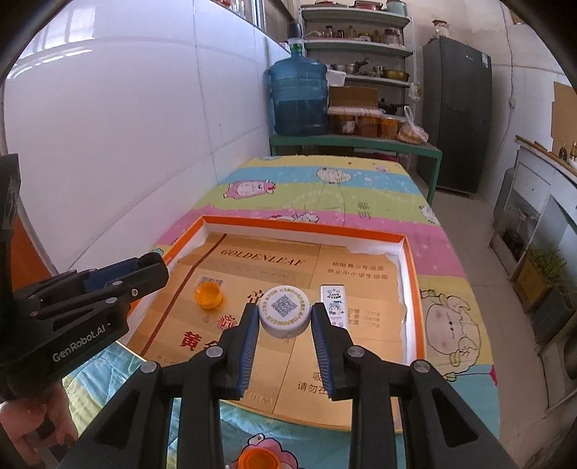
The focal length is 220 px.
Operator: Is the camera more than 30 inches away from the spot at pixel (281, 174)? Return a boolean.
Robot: False
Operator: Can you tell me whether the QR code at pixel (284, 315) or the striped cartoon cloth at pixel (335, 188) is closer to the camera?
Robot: The QR code
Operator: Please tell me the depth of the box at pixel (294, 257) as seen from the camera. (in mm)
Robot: ~286 millimeters
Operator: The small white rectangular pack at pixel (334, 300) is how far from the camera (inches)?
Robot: ~8.3 inches
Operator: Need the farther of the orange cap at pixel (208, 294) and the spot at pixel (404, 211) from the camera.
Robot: The spot at pixel (404, 211)
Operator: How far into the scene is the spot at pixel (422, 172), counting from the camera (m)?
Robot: ~1.822 meters
